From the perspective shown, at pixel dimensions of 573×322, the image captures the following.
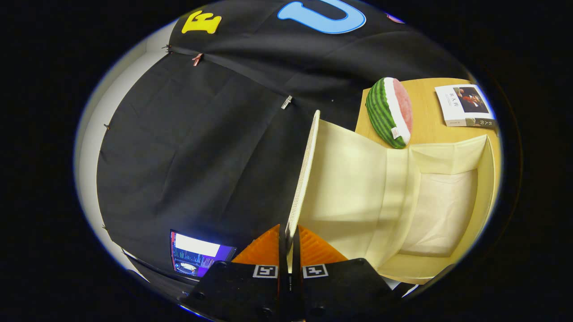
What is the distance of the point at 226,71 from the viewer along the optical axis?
2.174 feet

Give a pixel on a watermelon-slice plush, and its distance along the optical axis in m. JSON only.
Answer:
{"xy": [389, 112], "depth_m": 0.331}

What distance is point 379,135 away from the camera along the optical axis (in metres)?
0.451

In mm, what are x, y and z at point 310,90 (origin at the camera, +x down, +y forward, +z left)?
(-545, 790, -125)

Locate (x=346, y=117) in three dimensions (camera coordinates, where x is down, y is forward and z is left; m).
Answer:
(-0.399, 0.930, -0.394)

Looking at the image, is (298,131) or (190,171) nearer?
(190,171)

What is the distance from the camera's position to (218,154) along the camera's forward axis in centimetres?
71.6

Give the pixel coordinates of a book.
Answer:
(466, 104)

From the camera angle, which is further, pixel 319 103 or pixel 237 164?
pixel 319 103

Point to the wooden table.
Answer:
[429, 125]

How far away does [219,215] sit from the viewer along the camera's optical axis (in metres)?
0.709

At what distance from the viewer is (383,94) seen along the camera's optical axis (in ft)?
1.129

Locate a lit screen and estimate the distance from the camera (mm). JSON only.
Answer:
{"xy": [197, 257], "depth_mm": 493}

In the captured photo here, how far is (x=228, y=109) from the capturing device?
2.356 feet

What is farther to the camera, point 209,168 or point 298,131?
point 298,131

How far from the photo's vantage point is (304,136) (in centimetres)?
94.2

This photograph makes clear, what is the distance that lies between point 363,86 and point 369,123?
11.62 inches

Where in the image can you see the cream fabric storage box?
(485, 179)

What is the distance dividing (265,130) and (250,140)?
11.5cm

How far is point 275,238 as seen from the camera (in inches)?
4.67

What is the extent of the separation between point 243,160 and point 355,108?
78.4 centimetres

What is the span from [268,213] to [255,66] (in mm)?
1051
